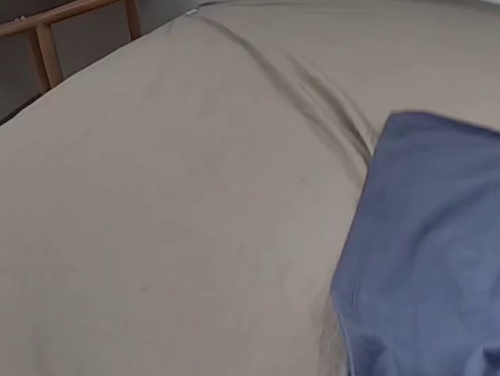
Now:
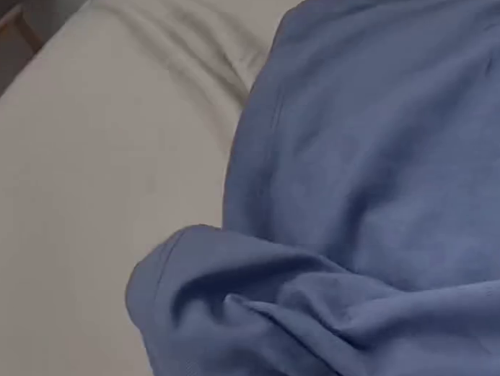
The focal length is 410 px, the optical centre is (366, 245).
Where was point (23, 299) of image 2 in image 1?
[191, 210]
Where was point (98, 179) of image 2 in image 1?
[258, 163]
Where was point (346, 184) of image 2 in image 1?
[424, 215]
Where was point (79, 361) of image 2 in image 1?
[252, 252]
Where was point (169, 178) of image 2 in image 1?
[318, 182]
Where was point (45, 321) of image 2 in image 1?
[218, 227]
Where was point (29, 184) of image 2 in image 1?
[182, 142]
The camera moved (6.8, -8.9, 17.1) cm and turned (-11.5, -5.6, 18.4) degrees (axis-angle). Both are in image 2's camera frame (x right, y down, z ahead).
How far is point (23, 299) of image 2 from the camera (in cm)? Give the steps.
In image 1: (191, 210)
Lens distortion: too large to triangulate
Depth by eye ≈ 19.1 cm
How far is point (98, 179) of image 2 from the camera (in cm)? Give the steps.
In image 1: (258, 163)
Lens distortion: too large to triangulate
Depth by eye ≈ 23.0 cm
